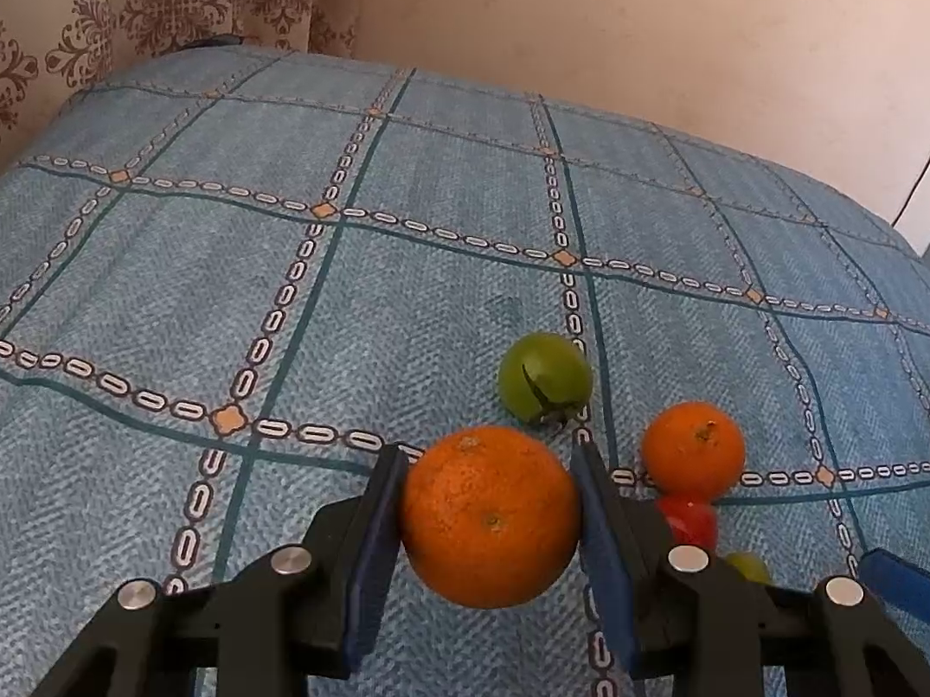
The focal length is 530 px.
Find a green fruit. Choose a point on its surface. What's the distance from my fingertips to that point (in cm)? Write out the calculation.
Where the fingertips would meet: at (487, 462), depth ≈ 13.1 cm
Green fruit: at (545, 374), depth ≈ 18.4 cm
Ahead = object depth − fingertip depth = 18.4 − 13.1 = 5.3 cm
Right of the fingertips ≈ 2.0 cm
Down from the fingertips ≈ -1.7 cm
Straight-line distance = √(ahead² + right² + down²) = √(5.3² + 2.0² + (-1.7)²) = 5.9 cm
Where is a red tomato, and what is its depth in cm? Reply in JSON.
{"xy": [689, 514], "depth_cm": 15.6}
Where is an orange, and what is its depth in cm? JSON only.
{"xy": [487, 507], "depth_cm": 9.8}
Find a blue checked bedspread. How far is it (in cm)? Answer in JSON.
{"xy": [246, 269], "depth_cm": 21.5}
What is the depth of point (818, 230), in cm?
40.3
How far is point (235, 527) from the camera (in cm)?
13.8
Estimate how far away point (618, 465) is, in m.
0.192
